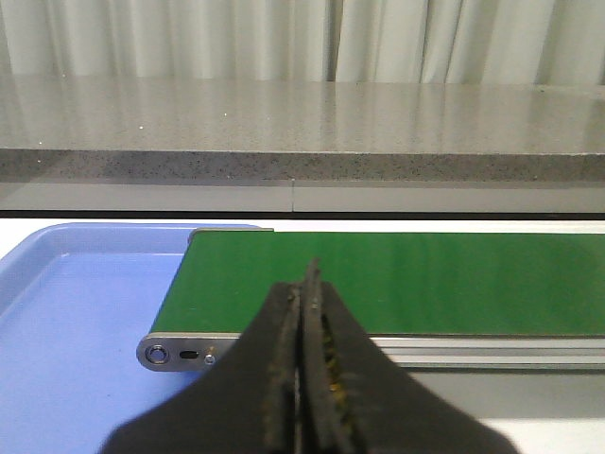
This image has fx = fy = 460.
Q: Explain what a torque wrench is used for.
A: It tightens a bolt or nut to a chosen torque so that it is neither too loose nor too tight.
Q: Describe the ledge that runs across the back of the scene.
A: A grey, speckled, stone-like ledge.
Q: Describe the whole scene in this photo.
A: A dark green panel with a silver metal edge lies in the middle, next to a flat light blue surface on the left. Behind them is a grey speckled ledge with pale vertical folds above it. A blurry dark shape, probably part of the gripper, rises from the bottom of the view.
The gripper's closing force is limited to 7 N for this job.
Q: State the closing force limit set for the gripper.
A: 7 N.
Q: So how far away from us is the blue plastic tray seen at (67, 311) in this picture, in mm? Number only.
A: 423
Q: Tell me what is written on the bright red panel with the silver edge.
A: The panel with the silver edge is dark green, not red, and no writing can be seen on it.
